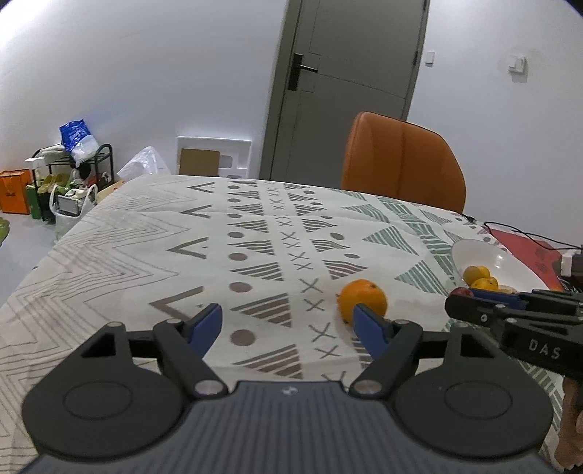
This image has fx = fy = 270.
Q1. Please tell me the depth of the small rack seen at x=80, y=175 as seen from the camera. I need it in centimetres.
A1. Approximately 131.7 cm.

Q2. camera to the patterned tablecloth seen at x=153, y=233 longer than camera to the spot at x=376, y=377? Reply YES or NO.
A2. YES

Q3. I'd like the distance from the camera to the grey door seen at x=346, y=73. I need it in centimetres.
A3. I'd estimate 137.1 cm.

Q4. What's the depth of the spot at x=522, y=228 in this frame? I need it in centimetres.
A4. Depth: 75.0 cm.

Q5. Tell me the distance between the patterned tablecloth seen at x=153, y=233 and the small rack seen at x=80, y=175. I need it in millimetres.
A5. About 1629 mm, straight-line.

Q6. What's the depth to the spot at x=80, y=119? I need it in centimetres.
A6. The camera is 125.5 cm from the spot at x=80, y=119.

